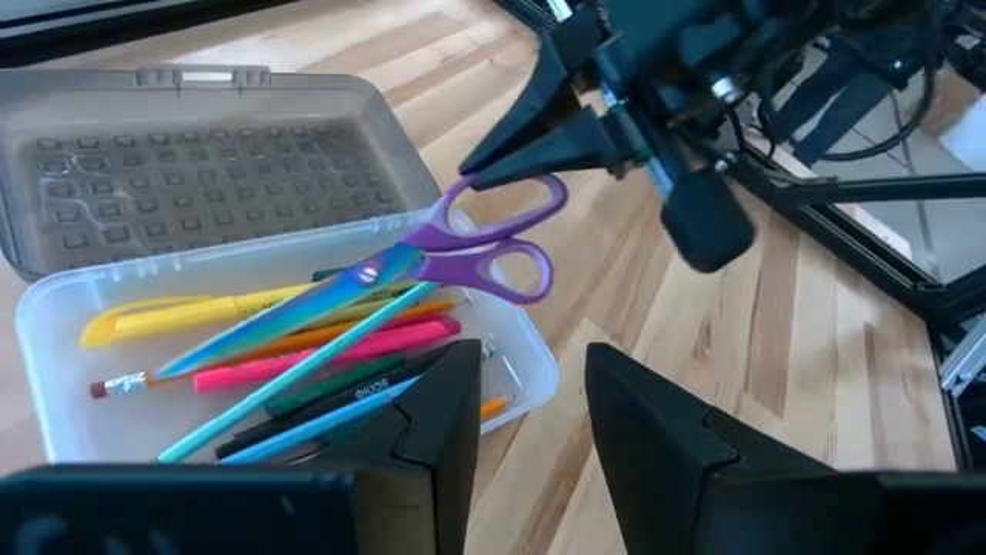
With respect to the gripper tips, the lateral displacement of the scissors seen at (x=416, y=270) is 48 mm to the left.
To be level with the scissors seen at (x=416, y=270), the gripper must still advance 126 mm.
